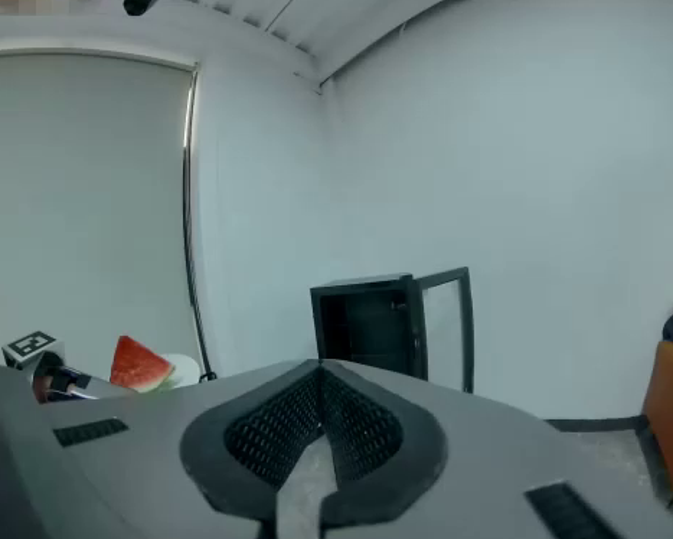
fridge position in the image:
(386, 317)
camera-to-pixel (460, 127) distance:
1057 mm.
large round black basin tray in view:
No.
